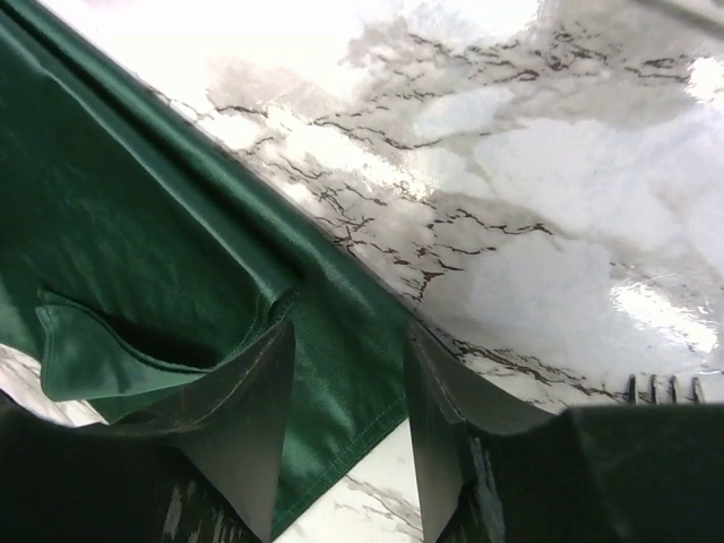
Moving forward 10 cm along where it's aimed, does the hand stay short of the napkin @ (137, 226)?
No.
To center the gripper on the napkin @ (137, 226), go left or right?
Left.
